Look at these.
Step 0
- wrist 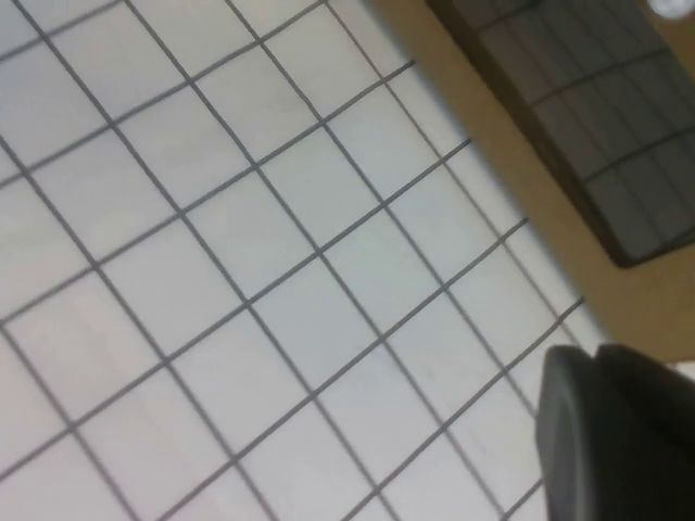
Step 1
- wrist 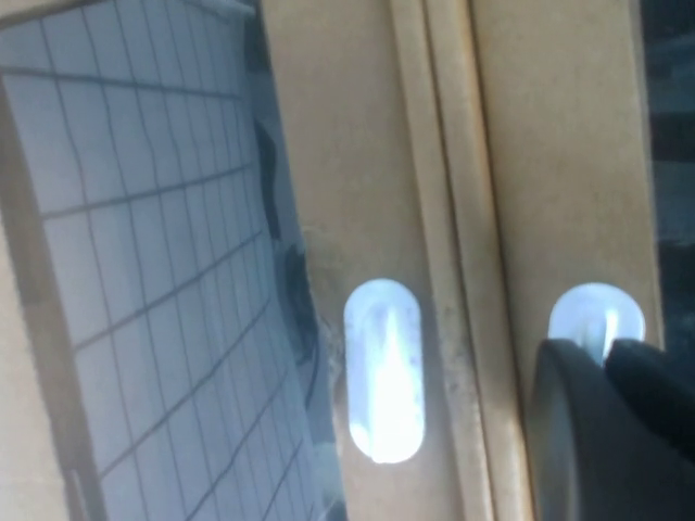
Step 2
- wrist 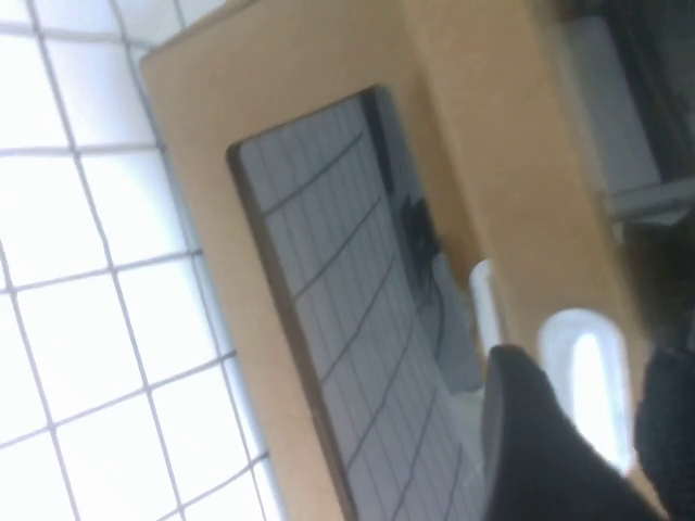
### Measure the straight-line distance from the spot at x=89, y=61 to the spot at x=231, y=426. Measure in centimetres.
The segment joining the spot at x=89, y=61 and the spot at x=231, y=426 has a length of 16.5 centimeters.

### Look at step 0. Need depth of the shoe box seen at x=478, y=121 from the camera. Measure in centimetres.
The camera sees the shoe box seen at x=478, y=121 at a depth of 31.4 centimeters.

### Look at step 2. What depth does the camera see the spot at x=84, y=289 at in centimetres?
The depth of the spot at x=84, y=289 is 24.5 centimeters.

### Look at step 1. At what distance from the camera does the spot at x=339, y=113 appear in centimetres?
The range from the camera to the spot at x=339, y=113 is 13.3 centimeters.

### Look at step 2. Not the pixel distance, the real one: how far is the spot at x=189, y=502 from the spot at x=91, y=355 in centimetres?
The estimated distance from the spot at x=91, y=355 to the spot at x=189, y=502 is 7.0 centimeters.

